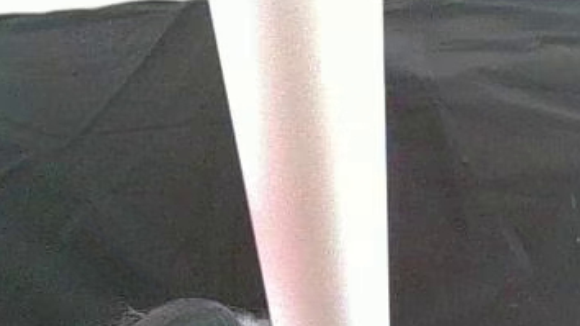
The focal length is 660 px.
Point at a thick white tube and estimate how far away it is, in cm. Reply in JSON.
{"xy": [299, 17], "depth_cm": 12.0}
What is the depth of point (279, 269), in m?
0.150
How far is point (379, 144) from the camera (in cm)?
14.8
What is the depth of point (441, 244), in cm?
25.9
